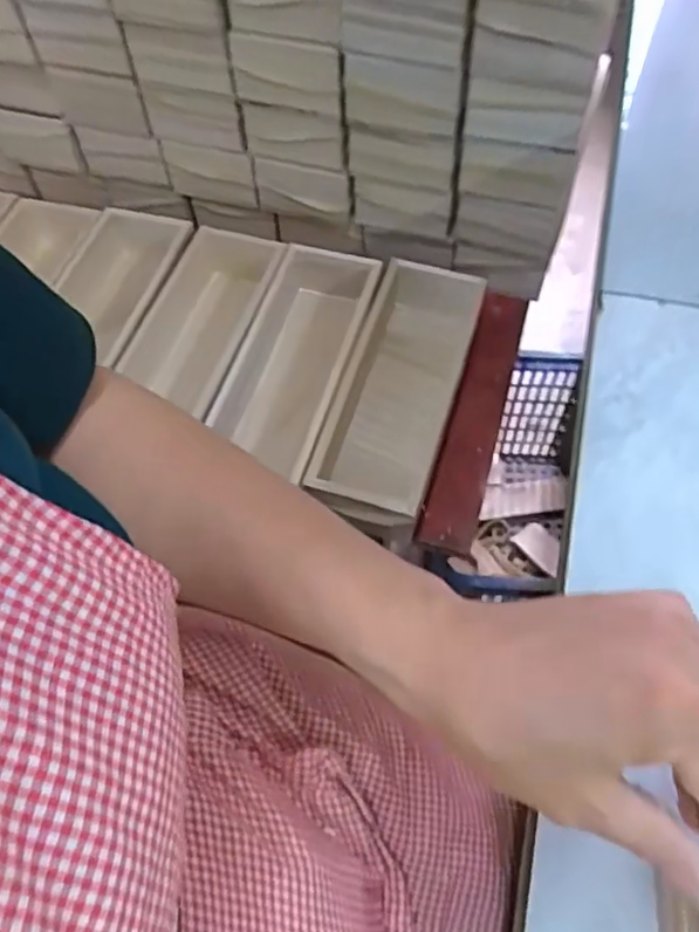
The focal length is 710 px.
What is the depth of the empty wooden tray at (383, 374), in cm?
69.5
